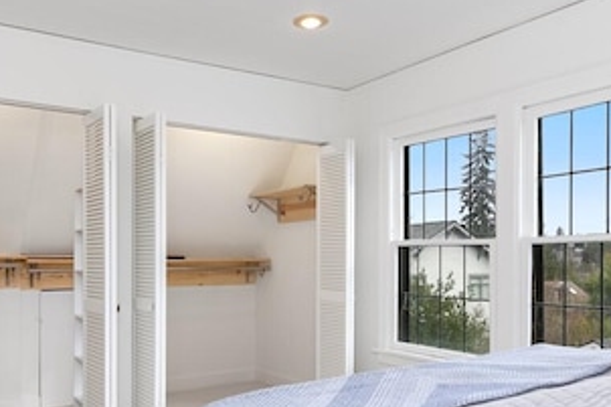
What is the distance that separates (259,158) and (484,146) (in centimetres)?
230

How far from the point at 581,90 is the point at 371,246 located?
5.84 feet

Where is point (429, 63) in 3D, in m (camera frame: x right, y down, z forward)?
(0.79, -0.87, 4.06)

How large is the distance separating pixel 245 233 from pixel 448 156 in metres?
2.47

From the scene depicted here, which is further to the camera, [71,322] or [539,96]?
[71,322]

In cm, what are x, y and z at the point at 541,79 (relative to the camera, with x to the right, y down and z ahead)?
(124, -64, 337)

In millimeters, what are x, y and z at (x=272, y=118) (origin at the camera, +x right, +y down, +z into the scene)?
(-239, -580, 4398)

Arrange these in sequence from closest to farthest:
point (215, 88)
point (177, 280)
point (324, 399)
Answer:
point (324, 399) → point (215, 88) → point (177, 280)

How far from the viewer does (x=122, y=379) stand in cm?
368

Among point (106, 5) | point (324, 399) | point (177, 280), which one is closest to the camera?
point (324, 399)

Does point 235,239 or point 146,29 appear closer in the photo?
point 146,29

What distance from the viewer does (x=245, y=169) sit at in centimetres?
553

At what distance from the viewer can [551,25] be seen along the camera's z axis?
11.0ft

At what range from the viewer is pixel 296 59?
406 cm

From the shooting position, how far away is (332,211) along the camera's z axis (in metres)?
4.43

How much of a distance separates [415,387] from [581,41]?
7.30 feet

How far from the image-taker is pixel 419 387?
5.78ft

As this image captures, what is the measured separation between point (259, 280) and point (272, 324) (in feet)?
1.54

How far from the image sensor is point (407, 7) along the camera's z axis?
3.26m

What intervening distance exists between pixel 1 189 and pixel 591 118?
3.87 m

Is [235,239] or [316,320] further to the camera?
[235,239]

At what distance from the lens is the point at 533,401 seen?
1.63 m

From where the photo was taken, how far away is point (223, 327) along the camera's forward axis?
5808mm
